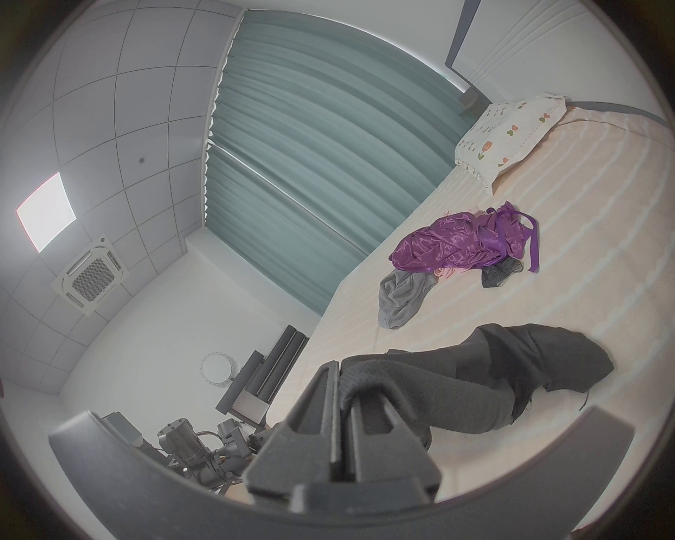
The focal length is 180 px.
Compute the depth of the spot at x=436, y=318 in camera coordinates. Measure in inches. 15.9 in or so.
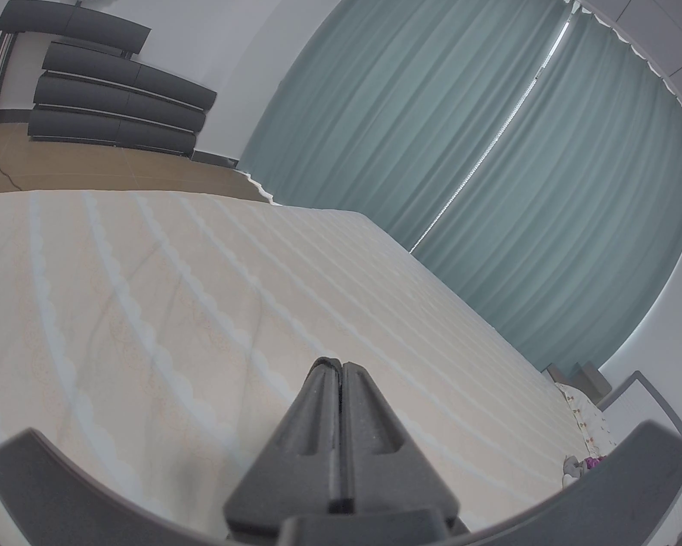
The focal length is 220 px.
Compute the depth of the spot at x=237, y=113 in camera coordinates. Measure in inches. 55.0 in or so.
